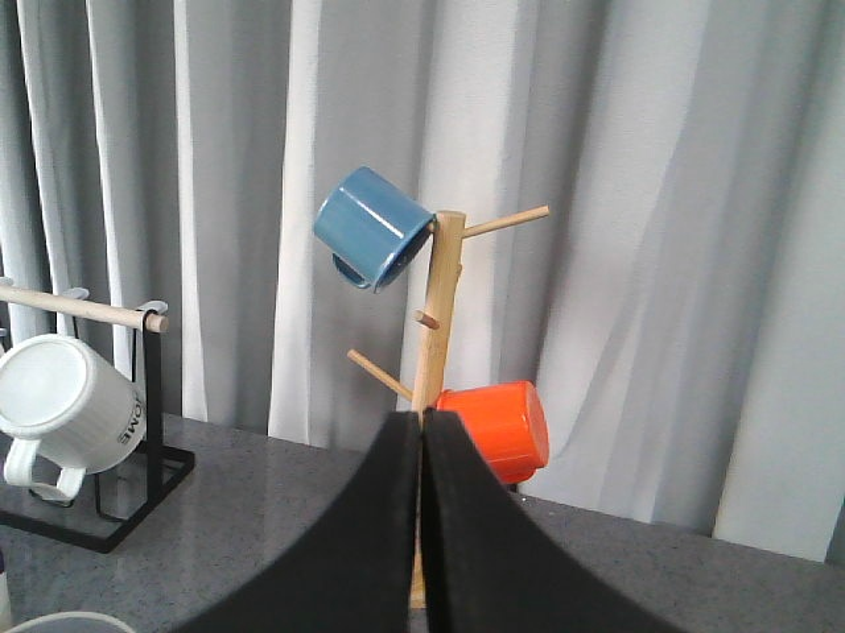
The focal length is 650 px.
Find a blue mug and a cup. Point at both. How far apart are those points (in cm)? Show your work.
Blue mug: at (371, 224), depth ≈ 45.5 cm
Cup: at (71, 412), depth ≈ 46.1 cm
Difference in the image plane ≈ 24.8 cm
Depth difference = 46.1 - 45.5 = 0.6 cm
Distance = sqrt(difference in the image plane^2 + depth difference^2) = sqrt(24.8^2 + 0.6^2) = 24.8 cm
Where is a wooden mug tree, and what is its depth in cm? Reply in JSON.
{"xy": [450, 230], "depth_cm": 45.9}
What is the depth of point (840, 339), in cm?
52.3
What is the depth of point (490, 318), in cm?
58.2
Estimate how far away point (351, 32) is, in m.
0.555
